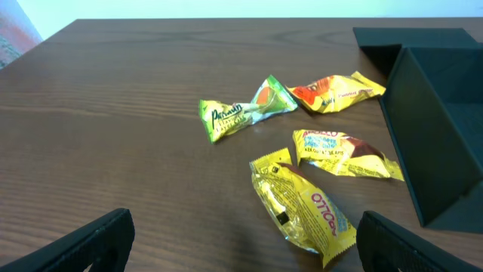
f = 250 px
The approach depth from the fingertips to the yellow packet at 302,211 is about 0.087 meters.
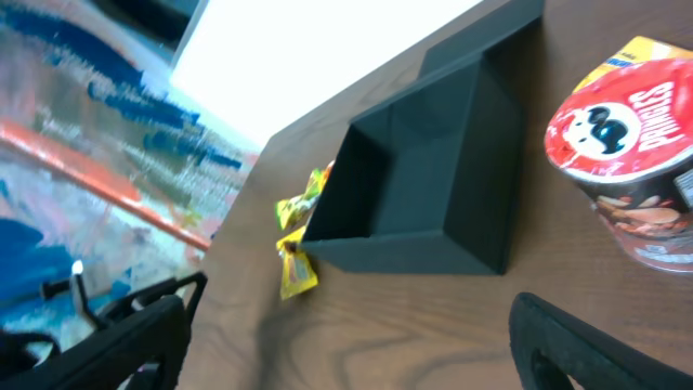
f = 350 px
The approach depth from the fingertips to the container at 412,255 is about 0.175 meters.
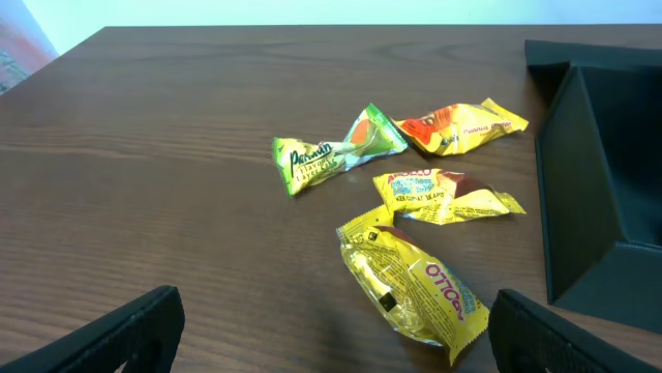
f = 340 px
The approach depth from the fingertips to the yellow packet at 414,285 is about 0.089 meters.
